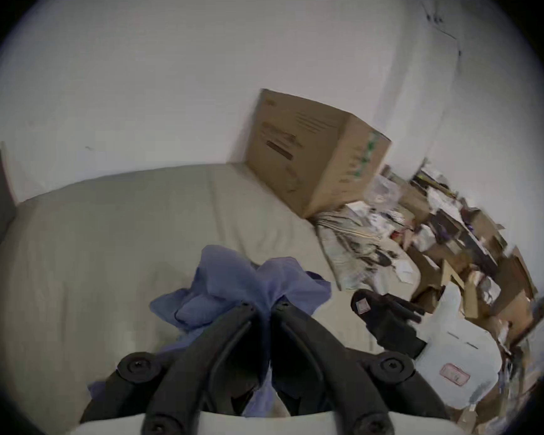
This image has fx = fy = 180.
In this photo, does the surface at [352, 140] lie less than 300 mm from the point the shot was taken from? Return a boolean. -> false
Range to the surface at [323, 256]? -> The range from the camera to the surface at [323, 256] is 646 mm.
Need to know the nearer one: the surface at [195, 210] or the surface at [350, 208]. -> Between the surface at [195, 210] and the surface at [350, 208], the one more in the foreground is the surface at [195, 210].
Tell me if the surface at [251, 92] is nearer to the camera than 500 mm. Return a boolean. -> false
